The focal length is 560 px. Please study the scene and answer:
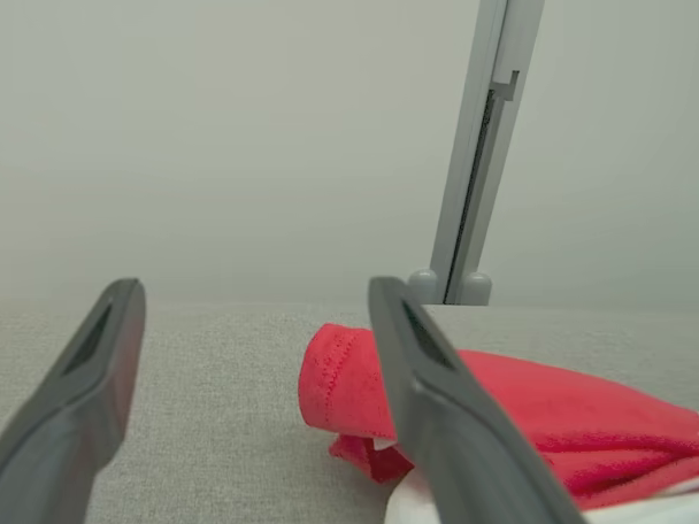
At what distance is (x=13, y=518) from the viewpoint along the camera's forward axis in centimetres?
5.5

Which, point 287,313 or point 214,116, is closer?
point 287,313

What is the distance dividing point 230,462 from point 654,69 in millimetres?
680

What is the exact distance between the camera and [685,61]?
0.703 m

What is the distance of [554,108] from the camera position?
0.710 meters

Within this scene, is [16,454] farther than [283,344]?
No

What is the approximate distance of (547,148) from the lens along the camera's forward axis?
733 mm

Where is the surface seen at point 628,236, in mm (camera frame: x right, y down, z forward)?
(367, -35, 805)

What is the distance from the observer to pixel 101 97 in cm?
62.4

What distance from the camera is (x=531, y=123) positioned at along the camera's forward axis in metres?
0.716

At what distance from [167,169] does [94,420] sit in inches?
25.47

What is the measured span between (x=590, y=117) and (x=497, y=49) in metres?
0.145

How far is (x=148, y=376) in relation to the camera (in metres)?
0.326

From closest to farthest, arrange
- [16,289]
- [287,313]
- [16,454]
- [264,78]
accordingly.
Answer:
[16,454] → [287,313] → [264,78] → [16,289]

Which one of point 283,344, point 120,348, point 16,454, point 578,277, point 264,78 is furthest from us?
point 578,277

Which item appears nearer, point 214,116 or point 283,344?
point 283,344

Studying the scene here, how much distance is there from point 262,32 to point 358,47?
0.110 metres

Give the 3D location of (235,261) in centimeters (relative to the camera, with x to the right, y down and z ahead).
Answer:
(-15.4, -0.1, 74.6)

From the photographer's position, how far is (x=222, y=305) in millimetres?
425

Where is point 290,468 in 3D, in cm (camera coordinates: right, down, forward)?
(-2.9, 9.9, 27.2)

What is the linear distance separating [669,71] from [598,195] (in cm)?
16.3

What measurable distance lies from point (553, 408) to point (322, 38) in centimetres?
50.8

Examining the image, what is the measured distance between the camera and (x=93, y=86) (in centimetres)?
61.7
